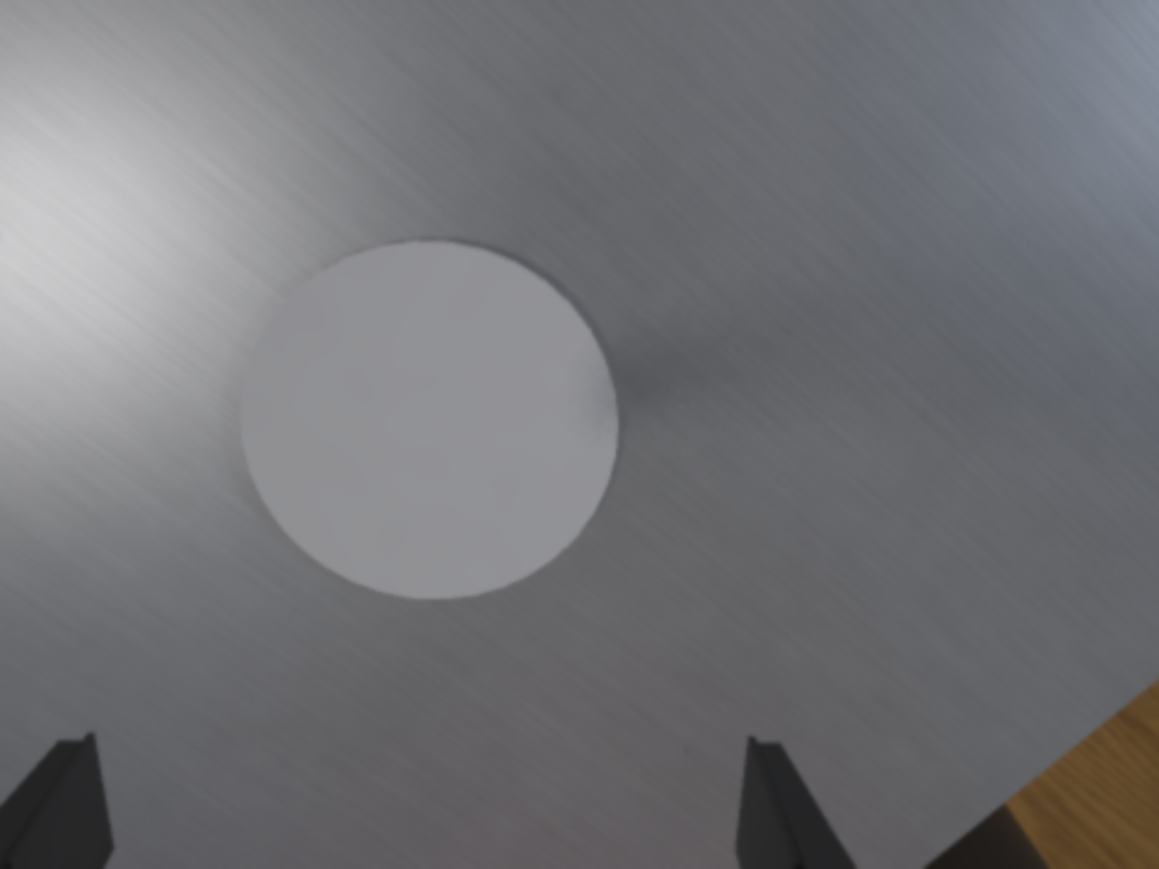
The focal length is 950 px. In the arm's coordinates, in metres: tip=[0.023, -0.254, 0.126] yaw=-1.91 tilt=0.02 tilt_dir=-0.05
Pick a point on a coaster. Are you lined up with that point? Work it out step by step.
Coaster: at (428, 418)
Where the gripper would land: (470, 448)
Offset right in the picture ~ -0.010 m
Offset up in the picture ~ 0.008 m
Picture right, in the arm's axes = (cos(yaw), sin(yaw)) = (cos(-1.91), sin(-1.91)) = (-0.333, -0.943)
Picture up, in the arm's axes = (-sin(yaw), cos(yaw)) = (0.943, -0.333)
Move = offset right * picture right + offset up * picture up = -0.010 * (-0.333, -0.943) + 0.008 * (0.943, -0.333) = (0.011, 0.007) m
Goal = tip + move = (0.023, -0.254) + (0.011, 0.007) = (0.034, -0.247) m
Length of the move = sqrt(0.011**2 + 0.007**2) = 0.013 m
Lined up (within 0.02 m)? 0.013 < 0.02, so yes
